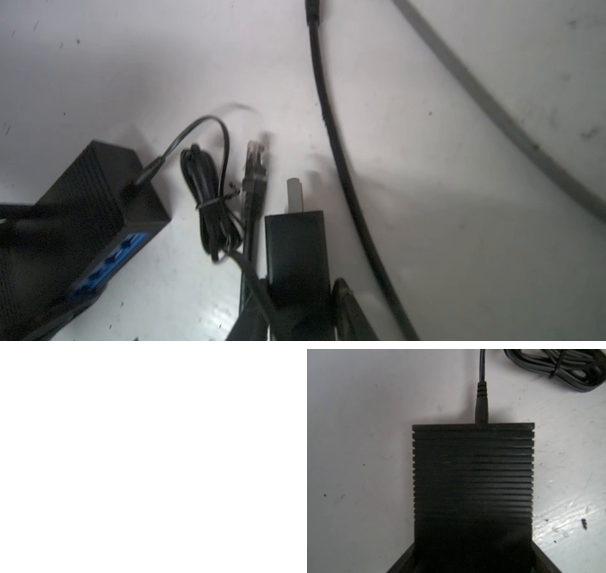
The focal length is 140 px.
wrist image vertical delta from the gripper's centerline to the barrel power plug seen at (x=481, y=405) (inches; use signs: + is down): -3.2
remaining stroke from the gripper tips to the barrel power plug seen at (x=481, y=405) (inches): 1.0
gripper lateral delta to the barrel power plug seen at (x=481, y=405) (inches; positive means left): -0.3
